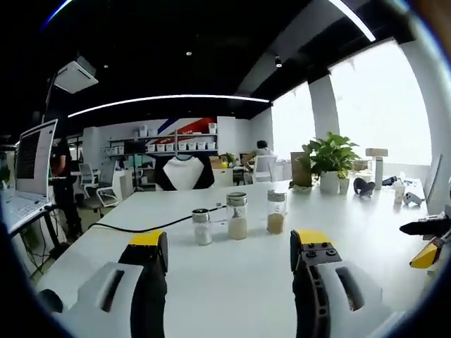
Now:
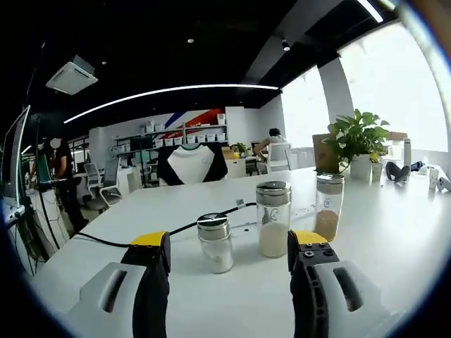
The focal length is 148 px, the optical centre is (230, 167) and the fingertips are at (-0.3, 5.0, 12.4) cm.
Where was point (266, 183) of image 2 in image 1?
[231, 193]
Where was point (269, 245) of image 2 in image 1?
[234, 231]
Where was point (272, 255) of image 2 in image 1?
[237, 238]
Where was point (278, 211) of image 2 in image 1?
[242, 210]
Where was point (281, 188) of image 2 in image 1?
[241, 196]
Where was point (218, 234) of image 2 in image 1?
[202, 221]
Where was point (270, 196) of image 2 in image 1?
[235, 201]
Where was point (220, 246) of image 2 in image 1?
[203, 229]
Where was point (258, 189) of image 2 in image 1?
[228, 196]
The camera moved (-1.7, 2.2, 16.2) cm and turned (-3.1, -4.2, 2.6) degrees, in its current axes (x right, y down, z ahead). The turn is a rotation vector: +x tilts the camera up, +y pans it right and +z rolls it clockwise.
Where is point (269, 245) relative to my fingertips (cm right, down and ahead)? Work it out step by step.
Same point in image 1: (234, 231)
Lens distortion: too large to triangulate
Depth by eye ≈ 20.3 cm
Right of the camera ≈ 6.1 cm
Down from the camera ≈ 12.2 cm
Offset = (right, down, depth) − fingertips = (6.1, 12.2, 20.3) − (-0.3, 5.0, 12.4) = (6.4, 7.2, 7.9) cm
Between the fingers? no
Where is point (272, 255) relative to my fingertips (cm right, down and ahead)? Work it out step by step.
Same point in image 1: (237, 238)
Lens distortion: too large to triangulate
Depth by eye ≈ 20.2 cm
Right of the camera ≈ 6.8 cm
Down from the camera ≈ 14.2 cm
Offset = (right, down, depth) − fingertips = (6.8, 14.2, 20.2) − (-0.3, 5.0, 12.4) = (7.1, 9.2, 7.8) cm
Between the fingers? no
